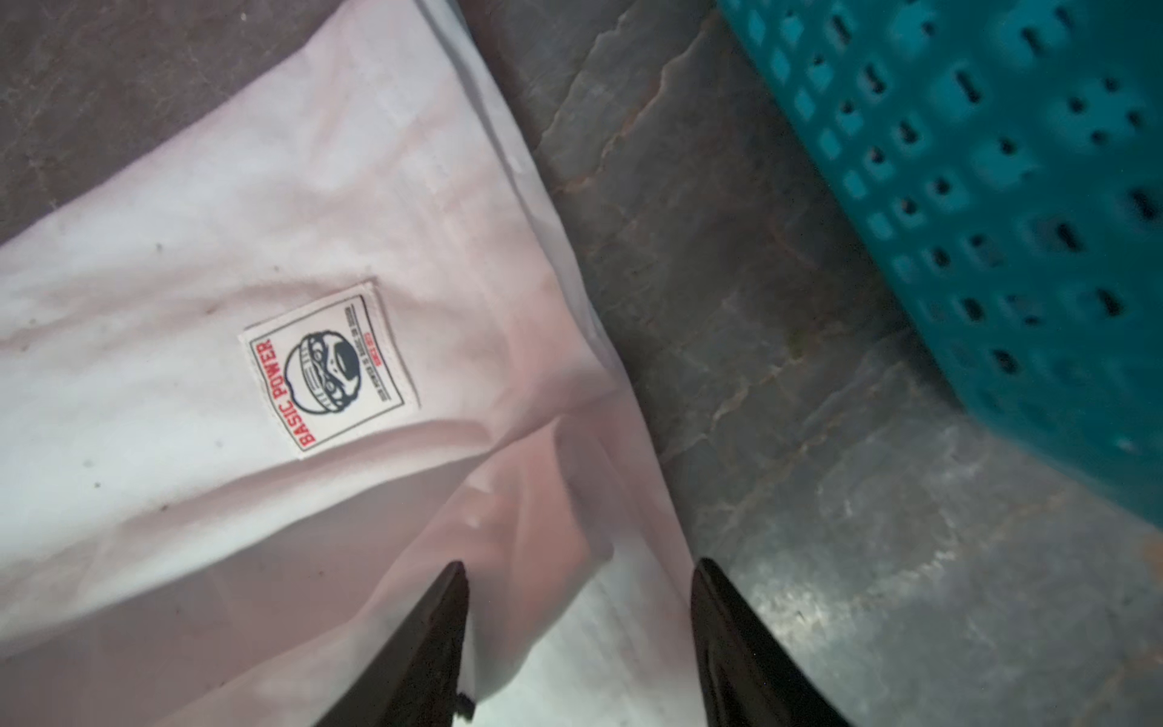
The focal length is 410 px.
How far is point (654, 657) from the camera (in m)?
0.108
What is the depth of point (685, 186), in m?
0.118
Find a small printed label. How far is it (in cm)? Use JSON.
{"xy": [324, 357], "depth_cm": 12.1}
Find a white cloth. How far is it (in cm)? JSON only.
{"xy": [215, 571], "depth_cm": 13.1}
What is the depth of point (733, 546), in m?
0.113
